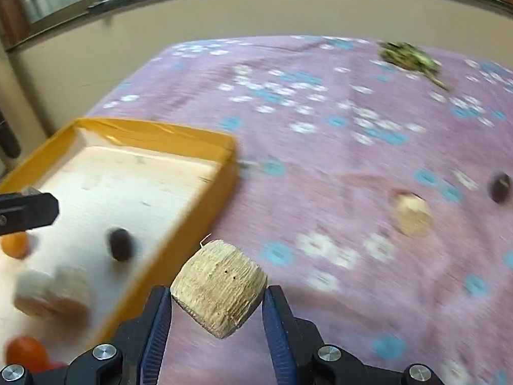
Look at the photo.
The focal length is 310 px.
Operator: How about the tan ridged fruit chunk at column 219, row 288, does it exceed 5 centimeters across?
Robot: no
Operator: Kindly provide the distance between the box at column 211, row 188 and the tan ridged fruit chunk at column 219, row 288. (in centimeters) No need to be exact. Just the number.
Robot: 13
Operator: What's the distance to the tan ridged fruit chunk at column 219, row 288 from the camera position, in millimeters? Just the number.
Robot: 112
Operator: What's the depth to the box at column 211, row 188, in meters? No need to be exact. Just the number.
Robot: 0.24
